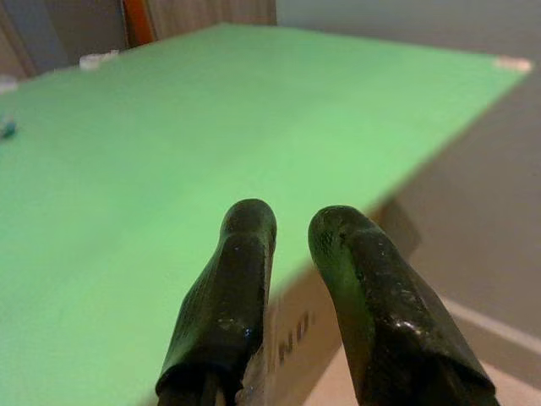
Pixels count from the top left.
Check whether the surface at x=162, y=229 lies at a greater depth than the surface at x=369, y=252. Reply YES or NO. YES
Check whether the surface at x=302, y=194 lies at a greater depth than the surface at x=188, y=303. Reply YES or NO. YES
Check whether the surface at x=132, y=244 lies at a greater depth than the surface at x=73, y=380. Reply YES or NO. YES
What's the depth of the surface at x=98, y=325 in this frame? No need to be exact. ~5 inches
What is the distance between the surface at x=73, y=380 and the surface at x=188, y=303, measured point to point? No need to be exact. ~3 inches
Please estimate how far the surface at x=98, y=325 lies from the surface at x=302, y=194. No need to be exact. ~5 inches
